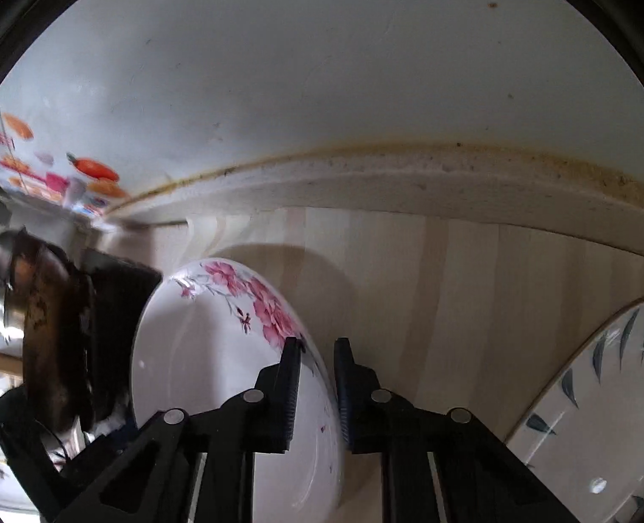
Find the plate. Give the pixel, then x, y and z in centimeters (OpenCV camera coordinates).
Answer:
(199, 350), at (-9.8, 7.0, 18.5)

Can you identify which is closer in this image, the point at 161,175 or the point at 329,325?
the point at 329,325

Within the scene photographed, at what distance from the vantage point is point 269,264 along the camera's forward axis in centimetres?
16.8

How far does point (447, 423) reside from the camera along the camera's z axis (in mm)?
61

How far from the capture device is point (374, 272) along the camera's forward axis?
134 millimetres

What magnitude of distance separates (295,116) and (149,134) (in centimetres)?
9.3

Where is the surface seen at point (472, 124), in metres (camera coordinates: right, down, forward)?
(0.056, -0.052, 0.076)

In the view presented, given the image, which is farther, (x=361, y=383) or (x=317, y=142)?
(x=317, y=142)

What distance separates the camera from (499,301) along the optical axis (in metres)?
0.101

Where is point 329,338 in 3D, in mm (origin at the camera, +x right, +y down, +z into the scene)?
(4, 41, 136)

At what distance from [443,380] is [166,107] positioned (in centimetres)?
18.6

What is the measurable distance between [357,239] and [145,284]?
255mm

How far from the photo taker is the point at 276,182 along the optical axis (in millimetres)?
139

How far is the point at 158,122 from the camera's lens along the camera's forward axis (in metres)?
0.105

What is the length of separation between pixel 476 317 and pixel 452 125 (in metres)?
0.084

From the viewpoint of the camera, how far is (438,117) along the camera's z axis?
0.080m

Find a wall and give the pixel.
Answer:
[317, 76]

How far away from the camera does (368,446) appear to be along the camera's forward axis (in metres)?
0.062

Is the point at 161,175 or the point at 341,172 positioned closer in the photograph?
the point at 341,172
